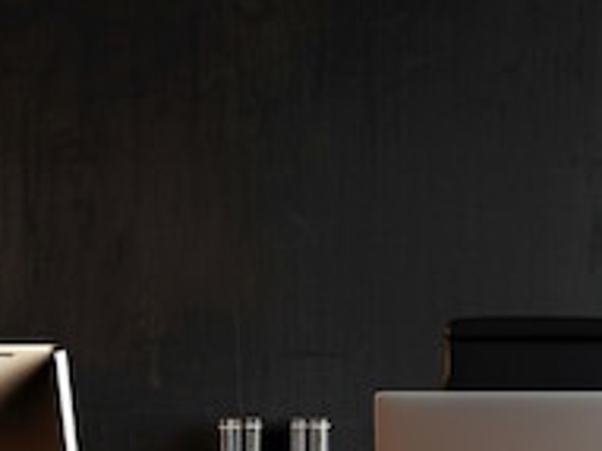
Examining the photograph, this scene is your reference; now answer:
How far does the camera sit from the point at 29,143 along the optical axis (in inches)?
172

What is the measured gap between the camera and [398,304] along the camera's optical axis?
13.8 feet

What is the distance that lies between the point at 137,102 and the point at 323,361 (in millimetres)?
763

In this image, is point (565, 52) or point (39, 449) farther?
point (565, 52)

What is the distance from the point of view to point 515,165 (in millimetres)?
4204

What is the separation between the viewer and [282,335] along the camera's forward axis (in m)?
4.25

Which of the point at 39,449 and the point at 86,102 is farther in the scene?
the point at 86,102

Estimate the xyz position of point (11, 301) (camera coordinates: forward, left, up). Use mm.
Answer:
(4334, 681, -183)

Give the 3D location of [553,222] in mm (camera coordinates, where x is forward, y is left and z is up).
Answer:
(4175, -597, 10)

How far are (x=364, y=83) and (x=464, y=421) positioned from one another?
190 centimetres

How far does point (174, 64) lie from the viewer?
434cm

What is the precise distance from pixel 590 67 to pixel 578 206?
0.34m

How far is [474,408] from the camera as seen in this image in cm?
248

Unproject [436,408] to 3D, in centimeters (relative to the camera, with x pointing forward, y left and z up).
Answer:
(250, -19, -26)

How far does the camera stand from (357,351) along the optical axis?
4223mm

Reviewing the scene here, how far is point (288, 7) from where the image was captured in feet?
14.2

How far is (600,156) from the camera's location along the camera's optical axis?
164 inches

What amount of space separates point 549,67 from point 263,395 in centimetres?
104

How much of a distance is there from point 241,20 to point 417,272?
29.2 inches

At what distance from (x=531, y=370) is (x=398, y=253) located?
2.60 ft
